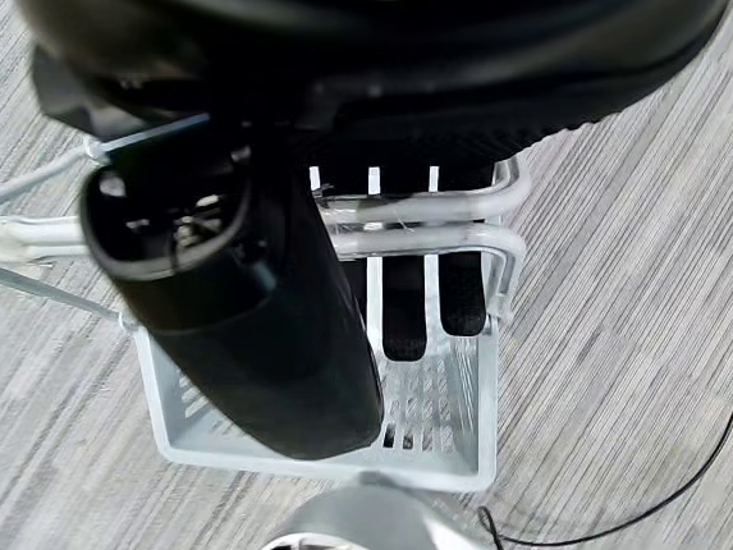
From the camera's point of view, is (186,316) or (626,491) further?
(626,491)

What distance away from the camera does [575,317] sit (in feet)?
1.969

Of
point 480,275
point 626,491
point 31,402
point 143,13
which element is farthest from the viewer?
point 31,402

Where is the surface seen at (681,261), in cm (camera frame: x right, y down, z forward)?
(49.2, -2.1, 59.7)

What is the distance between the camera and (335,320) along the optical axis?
2.53 inches

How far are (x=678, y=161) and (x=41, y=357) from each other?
112.1 centimetres

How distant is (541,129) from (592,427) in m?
0.656

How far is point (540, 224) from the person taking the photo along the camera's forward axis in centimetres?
62.6

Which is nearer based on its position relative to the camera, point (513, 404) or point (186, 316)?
point (186, 316)

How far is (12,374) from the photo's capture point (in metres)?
0.686

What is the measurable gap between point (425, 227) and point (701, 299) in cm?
69.7

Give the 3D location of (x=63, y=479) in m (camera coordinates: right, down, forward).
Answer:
(-0.512, 0.345, 0.651)

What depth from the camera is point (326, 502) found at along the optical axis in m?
0.241

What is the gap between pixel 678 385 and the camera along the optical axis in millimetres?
573

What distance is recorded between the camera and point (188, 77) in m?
0.048

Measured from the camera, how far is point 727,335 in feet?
1.889

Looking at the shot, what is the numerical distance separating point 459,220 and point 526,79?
55 mm
